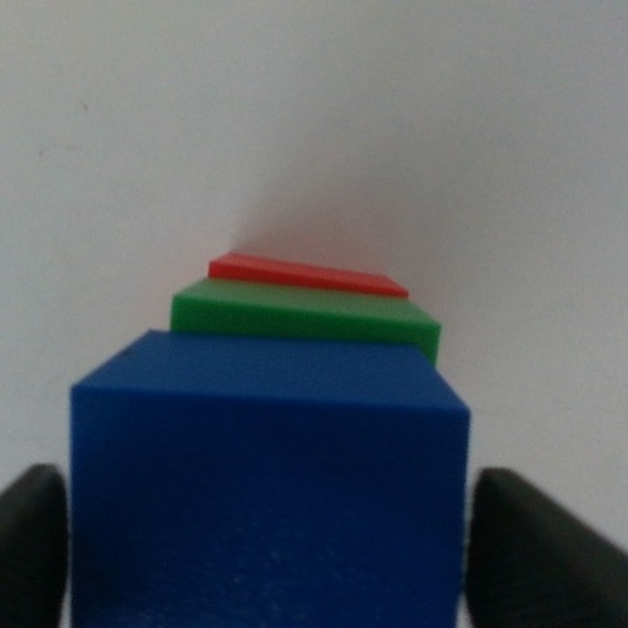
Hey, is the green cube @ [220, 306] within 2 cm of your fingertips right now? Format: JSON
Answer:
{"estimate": false}
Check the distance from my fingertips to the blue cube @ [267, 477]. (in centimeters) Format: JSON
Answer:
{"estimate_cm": 1.8}
